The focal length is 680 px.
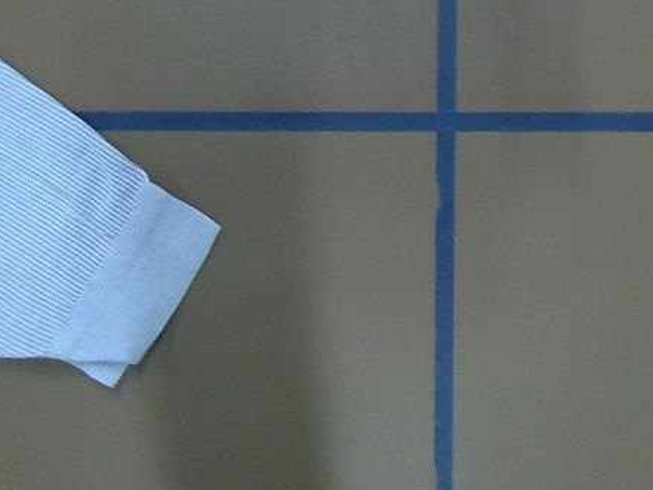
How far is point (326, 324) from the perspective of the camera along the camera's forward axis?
1.192 feet

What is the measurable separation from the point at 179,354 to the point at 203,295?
0.034m

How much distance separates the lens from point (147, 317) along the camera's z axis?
0.368 meters

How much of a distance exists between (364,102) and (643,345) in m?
0.194

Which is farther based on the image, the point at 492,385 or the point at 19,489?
the point at 19,489

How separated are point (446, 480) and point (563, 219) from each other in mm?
152

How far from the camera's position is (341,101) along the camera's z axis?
35.9 centimetres

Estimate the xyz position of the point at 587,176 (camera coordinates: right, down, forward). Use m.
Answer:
(0.136, -0.036, 0.348)

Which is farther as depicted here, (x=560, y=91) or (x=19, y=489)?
(x=19, y=489)

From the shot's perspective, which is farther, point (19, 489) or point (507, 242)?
point (19, 489)

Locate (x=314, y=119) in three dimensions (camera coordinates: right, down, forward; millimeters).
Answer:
(-6, -66, 360)

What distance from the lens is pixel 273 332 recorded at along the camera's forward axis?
0.366m

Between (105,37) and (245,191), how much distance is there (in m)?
0.108

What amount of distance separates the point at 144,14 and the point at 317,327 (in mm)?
187

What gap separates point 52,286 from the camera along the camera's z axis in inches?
14.64

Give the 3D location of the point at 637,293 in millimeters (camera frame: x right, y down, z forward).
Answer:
(163, 26, 347)

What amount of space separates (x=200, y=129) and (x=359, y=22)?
0.100m

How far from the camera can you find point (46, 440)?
1.247 ft

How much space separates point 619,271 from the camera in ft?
1.141

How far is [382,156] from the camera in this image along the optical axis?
0.358 meters

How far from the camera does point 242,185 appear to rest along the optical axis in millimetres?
366
